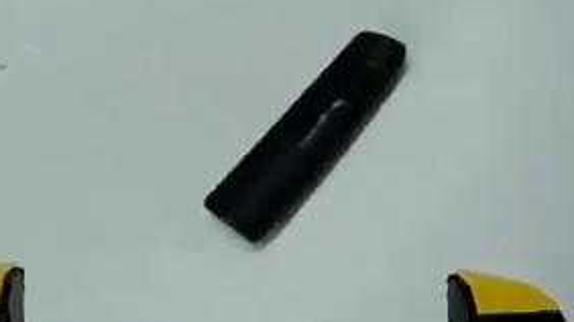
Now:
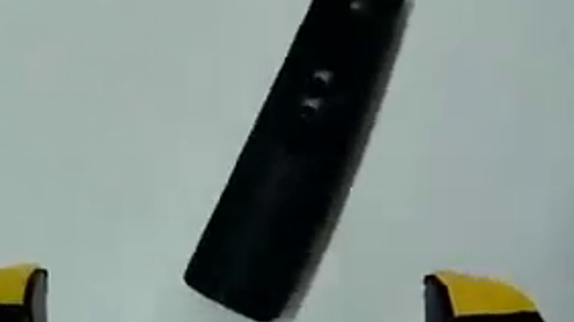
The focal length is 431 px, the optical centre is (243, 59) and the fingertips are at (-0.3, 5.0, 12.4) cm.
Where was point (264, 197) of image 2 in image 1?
[273, 166]
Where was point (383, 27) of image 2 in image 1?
[383, 80]
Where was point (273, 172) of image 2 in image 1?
[284, 152]
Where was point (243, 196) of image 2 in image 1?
[259, 163]
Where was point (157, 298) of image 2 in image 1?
[175, 218]
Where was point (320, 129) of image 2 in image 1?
[321, 132]
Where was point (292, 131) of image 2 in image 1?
[304, 130]
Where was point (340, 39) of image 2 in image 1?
[351, 81]
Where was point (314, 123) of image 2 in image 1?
[318, 128]
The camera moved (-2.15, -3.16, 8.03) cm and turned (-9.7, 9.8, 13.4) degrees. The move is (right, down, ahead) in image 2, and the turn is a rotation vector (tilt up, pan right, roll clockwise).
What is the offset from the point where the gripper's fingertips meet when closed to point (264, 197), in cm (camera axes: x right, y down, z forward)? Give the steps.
Same point in image 1: (273, 166)
Lens distortion: small
Corrected for the turn = (273, 166) rotated by (9.7, -9.8, -13.4) degrees = (215, 90)
Parallax in y = 90 - 197 = -107 px
Pixels from centre = 90 - 59 = 31 px
Depth = (focal length * move down - pixels from centre * move ahead) / parallax = (431 * (-3.16) - 31 * 8.03) / (-107) = (-1361.96 - 248.93) / (-107) = -1610.89 / (-107) = 15.1 cm
Right of the camera ~ 0.8 cm
Down from the camera ~ 5.0 cm
From the fingertips = (right, down, depth) - fingertips = (0.8, 5.0, 15.1) - (-0.3, 5.0, 12.4) = (1.1, 0.0, 2.7) cm
Would closing now pinch that exact spot? no
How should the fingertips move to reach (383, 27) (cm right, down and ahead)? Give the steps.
Same point in image 1: (383, 80)
Lens distortion: small
Corrected for the turn = (383, 80) rotated by (9.7, -9.8, -13.4) degrees = (299, -16)
Parallax in x = 299 - 383 = -84 px
Pixels from centre = 299 - 243 = 56 px
Depth = (focal length * move right - pixels from centre * move ahead) / parallax = (431 * (-2.15) - 56 * 8.03) / (-84) = (-926.65 - 449.68) / (-84) = -1376.33 / (-84) = 16.4 cm
Right of the camera ~ 5.6 cm
Down from the camera ~ -1.3 cm
From the fingertips = (right, down, depth) - fingertips = (5.6, -1.3, 16.4) - (-0.3, 5.0, 12.4) = (5.9, -6.3, 4.0) cm
Would closing now pinch that exact spot? no
